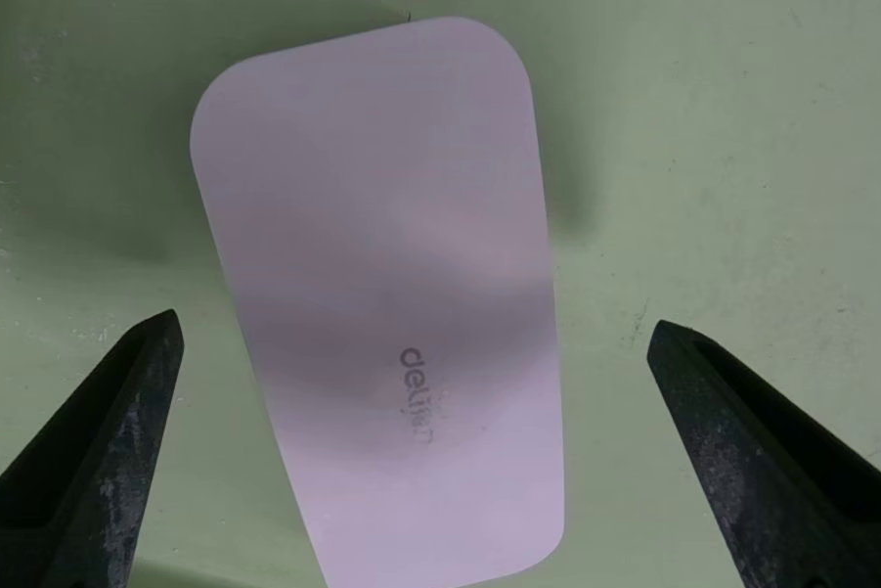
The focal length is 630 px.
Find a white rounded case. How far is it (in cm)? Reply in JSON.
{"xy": [375, 294], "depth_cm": 11.9}
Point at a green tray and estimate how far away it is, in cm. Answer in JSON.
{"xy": [718, 197], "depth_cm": 15.2}
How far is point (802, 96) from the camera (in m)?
0.144
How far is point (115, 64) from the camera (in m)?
0.122
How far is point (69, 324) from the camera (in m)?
0.144
